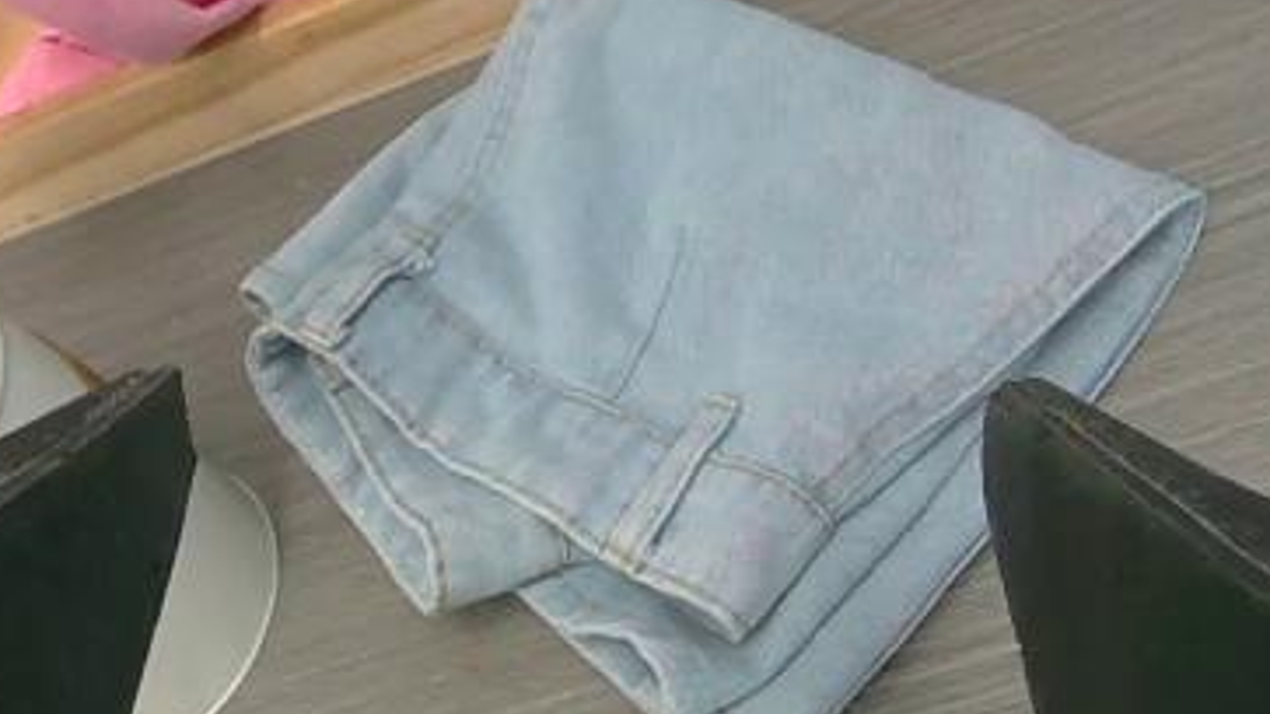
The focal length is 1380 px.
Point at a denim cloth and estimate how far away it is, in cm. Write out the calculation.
Position in the image: (638, 348)
Endpoints: (474, 599), (881, 60)
Span in pixels = sqrt((881 - 474)**2 + (599 - 60)**2) = 675 px
Actual span ~ 21.0 cm
Depth = focal length * actual span / span in pixels = 1380 * 21.0 / 675 = 42.9 cm
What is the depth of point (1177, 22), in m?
0.440
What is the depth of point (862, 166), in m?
0.421
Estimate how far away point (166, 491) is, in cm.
14.3
